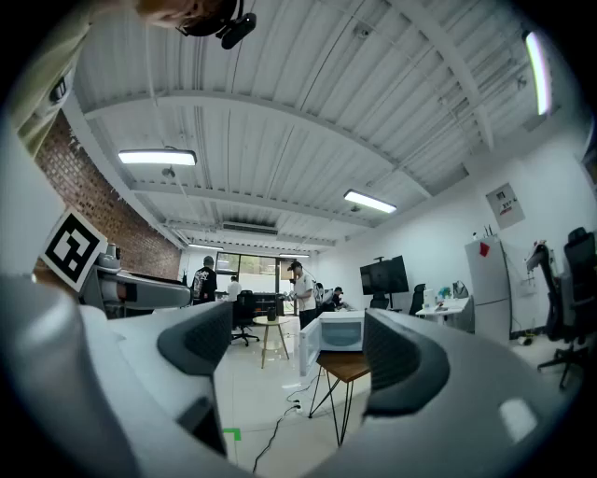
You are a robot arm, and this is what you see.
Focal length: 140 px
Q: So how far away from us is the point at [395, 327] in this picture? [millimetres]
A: Approximately 52 millimetres.
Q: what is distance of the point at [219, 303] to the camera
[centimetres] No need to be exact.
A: The depth is 7 centimetres.
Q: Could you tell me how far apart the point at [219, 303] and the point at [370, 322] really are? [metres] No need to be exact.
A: approx 0.09 metres
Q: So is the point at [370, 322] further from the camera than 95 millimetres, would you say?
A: no
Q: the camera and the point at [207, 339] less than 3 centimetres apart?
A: no
